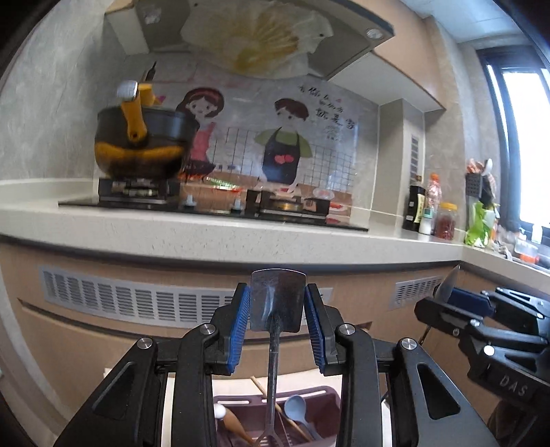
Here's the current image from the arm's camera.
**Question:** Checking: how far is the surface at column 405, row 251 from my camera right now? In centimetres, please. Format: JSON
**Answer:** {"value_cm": 39.6}

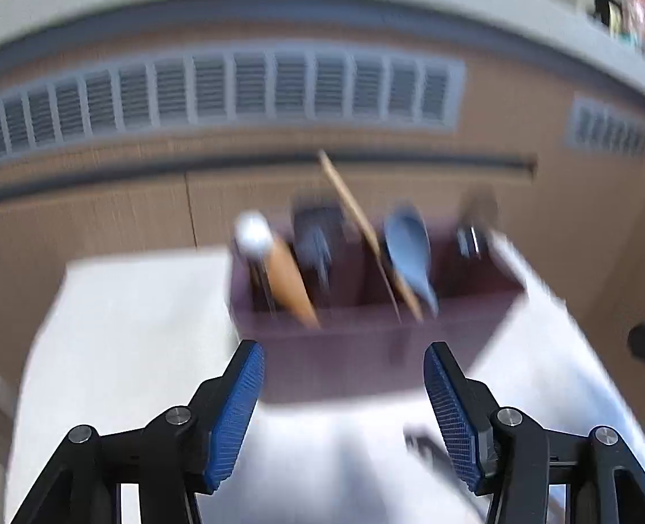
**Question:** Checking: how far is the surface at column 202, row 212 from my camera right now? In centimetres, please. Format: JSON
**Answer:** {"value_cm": 35.6}

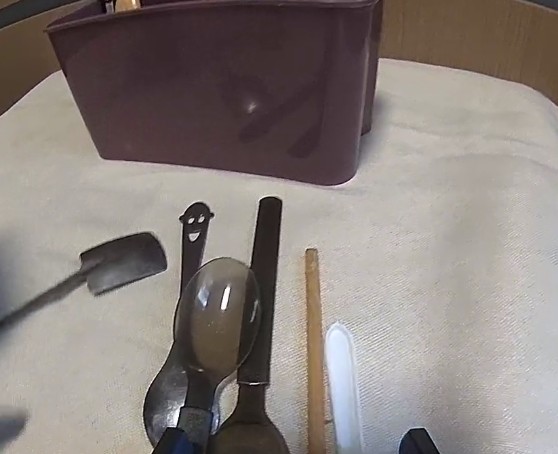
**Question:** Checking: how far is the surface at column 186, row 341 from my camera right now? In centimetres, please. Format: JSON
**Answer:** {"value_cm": 15.7}

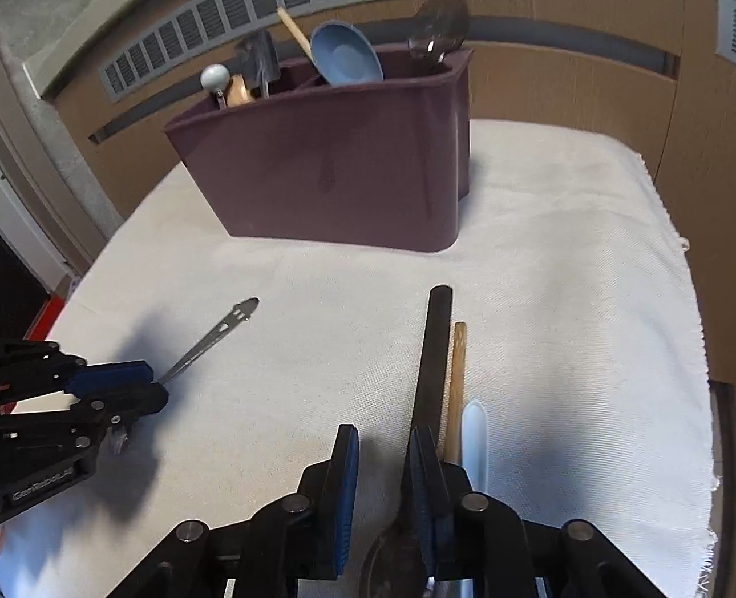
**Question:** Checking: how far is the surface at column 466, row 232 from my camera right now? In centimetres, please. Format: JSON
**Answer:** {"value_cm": 20.8}

